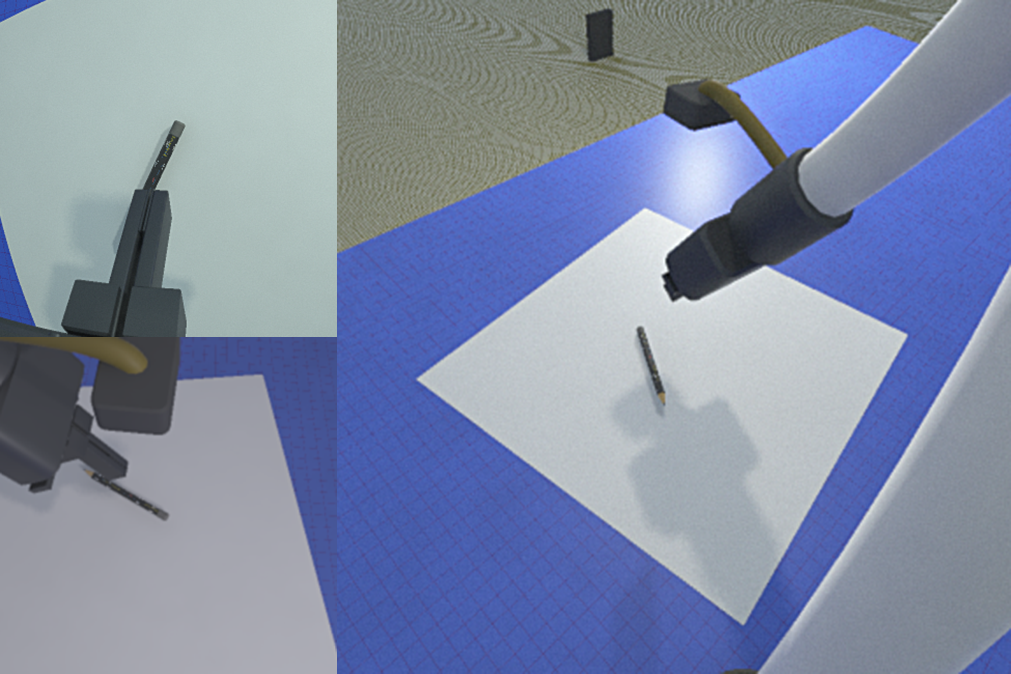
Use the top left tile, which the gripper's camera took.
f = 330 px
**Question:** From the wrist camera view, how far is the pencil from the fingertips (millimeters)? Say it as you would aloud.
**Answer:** Eighty-five millimetres.

